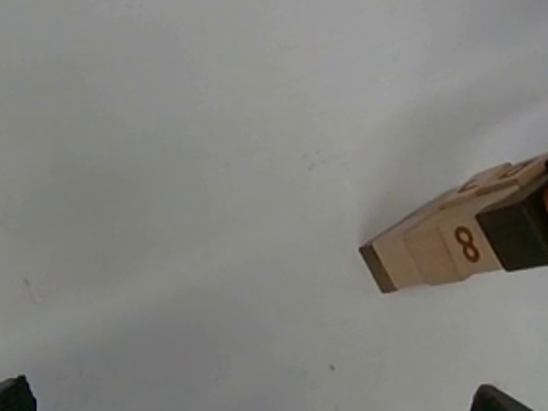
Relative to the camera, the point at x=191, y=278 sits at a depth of 38.3 cm.
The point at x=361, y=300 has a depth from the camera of 42.0 cm.
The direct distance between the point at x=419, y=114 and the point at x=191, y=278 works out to 17.4 cm.
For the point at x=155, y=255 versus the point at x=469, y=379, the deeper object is the point at x=469, y=379.
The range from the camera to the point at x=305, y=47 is 43.6 cm.
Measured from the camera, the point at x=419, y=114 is 45.9 cm away.
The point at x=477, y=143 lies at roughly 47.3 cm from the camera.
